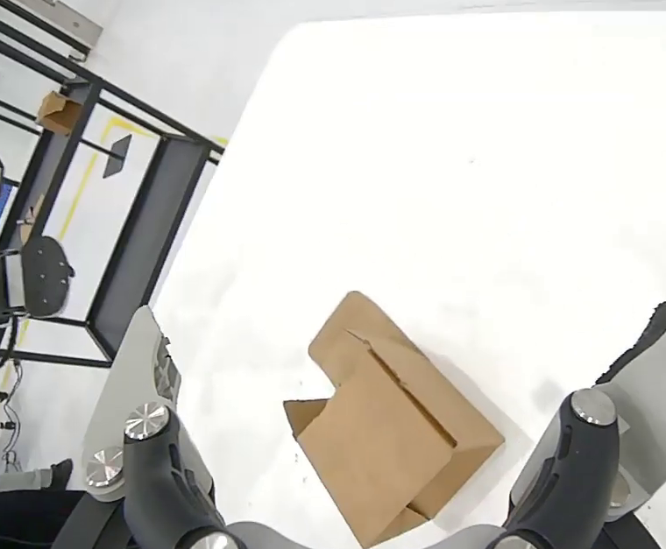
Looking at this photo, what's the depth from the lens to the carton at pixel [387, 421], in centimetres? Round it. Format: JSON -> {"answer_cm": 24}
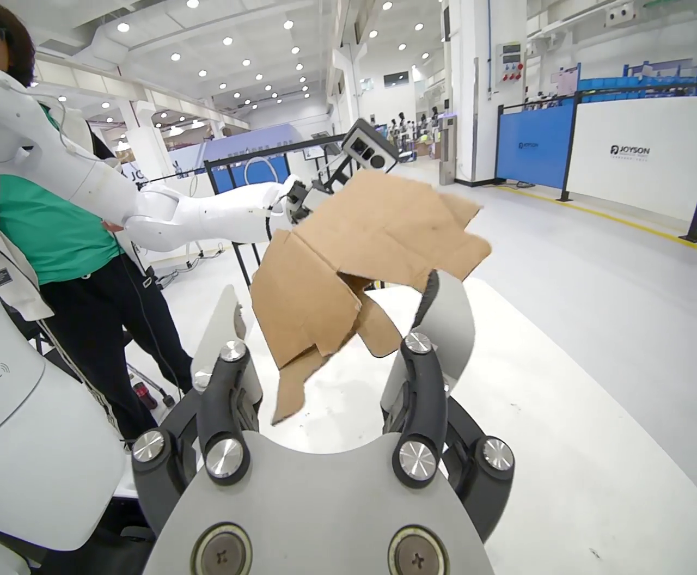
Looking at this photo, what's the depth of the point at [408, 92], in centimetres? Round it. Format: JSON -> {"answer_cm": 510}
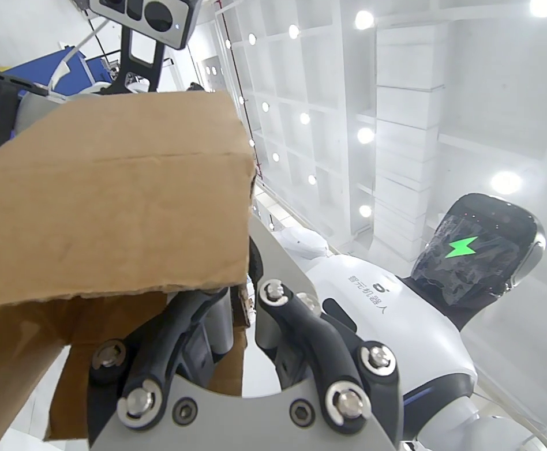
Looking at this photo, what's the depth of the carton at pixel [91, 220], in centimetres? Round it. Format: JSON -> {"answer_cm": 6}
